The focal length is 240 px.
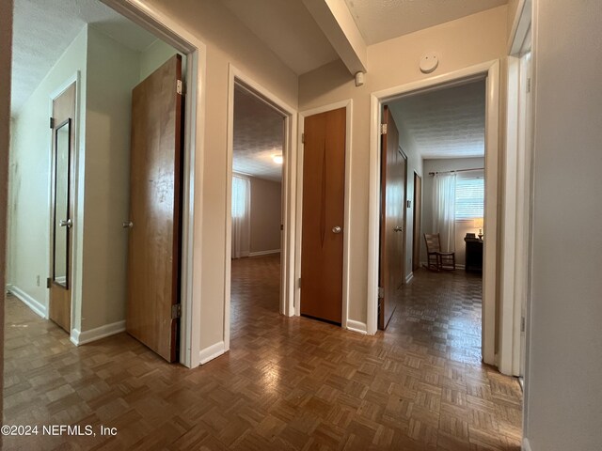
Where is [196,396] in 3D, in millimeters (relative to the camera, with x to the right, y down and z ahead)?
(-583, 949, 1337)

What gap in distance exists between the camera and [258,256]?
7.21 metres

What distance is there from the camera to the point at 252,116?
131 inches

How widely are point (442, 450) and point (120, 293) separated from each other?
247 centimetres

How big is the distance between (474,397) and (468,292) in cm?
257

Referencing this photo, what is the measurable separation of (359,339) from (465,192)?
4851 millimetres

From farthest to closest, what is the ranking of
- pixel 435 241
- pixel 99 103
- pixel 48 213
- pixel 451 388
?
pixel 435 241
pixel 48 213
pixel 99 103
pixel 451 388

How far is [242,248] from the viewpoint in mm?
6840

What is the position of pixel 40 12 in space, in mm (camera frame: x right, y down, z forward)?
(-1898, -1555, 1755)

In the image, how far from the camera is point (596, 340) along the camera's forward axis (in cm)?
58

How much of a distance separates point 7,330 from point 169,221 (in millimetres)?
1911

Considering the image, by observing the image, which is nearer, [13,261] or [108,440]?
[108,440]

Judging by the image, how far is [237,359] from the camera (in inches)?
67.3

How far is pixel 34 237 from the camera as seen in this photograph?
8.50ft

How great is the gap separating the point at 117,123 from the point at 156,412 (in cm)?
219

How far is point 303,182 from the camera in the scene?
98.0 inches

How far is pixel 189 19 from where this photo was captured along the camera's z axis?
1.54m

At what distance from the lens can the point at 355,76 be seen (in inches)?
86.2

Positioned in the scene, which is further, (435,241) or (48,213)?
(435,241)

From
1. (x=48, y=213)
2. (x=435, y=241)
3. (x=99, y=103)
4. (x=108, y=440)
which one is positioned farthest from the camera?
(x=435, y=241)

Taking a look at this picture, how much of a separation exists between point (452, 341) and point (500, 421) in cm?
86

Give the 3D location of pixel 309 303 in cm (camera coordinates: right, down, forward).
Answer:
(9, 80, 246)

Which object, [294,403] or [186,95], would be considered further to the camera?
[186,95]
